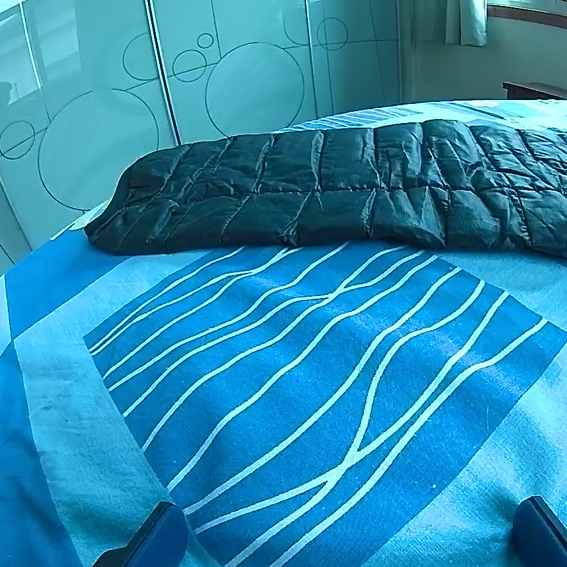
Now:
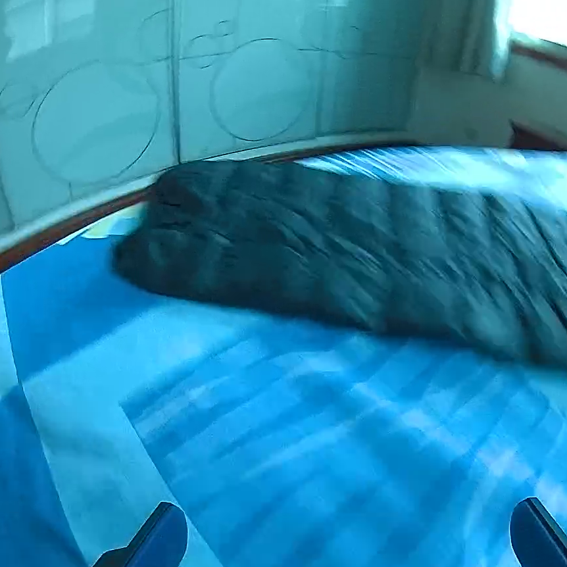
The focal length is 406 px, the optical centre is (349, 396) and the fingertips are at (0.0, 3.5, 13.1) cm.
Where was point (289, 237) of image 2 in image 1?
[229, 189]
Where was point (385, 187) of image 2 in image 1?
[319, 134]
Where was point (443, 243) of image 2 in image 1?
[370, 165]
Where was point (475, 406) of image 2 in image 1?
[396, 293]
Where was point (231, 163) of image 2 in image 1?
[186, 146]
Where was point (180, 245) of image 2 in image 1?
[139, 215]
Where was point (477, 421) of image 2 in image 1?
[399, 305]
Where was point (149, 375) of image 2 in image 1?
[108, 313]
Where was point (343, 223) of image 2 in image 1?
[278, 169]
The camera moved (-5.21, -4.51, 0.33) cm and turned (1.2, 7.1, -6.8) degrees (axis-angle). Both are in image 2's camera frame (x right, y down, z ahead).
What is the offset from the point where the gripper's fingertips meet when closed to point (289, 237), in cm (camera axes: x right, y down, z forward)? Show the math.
Same point in image 1: (229, 189)
Lens distortion: too large to triangulate
Estimated depth ≈ 20.6 cm
Right of the camera ≈ -3.2 cm
Down from the camera ≈ -8.6 cm
From the fingertips = (right, down, depth) - fingertips = (-3.2, -8.6, 20.6) - (0.0, 3.5, 13.1) = (-3.2, -12.1, 7.5) cm
Between the fingers? no
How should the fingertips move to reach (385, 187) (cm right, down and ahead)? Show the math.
Same point in image 1: (319, 134)
Lens distortion: large, but it mostly cancels out here
Corrected for the turn = (319, 134) rotated by (-1.2, -7.1, 6.8) degrees = (300, 138)
Shift in x = 300 - 385 = -85 px
Pixels from centre = 300 - 349 = -49 px
Depth = (focal length × move right - pixels from centre × move ahead) / shift = (406 × (-5.21) - (-49) × 0.33) / (-85) = (-2115.26 - (-16.17)) / (-85) = -2099.09 / (-85) = 24.7 cm
Right of the camera ≈ 2.4 cm
Down from the camera ≈ -14.2 cm
From the fingertips = (right, down, depth) - fingertips = (2.4, -14.2, 24.7) - (0.0, 3.5, 13.1) = (2.4, -17.7, 11.6) cm
Between the fingers? no
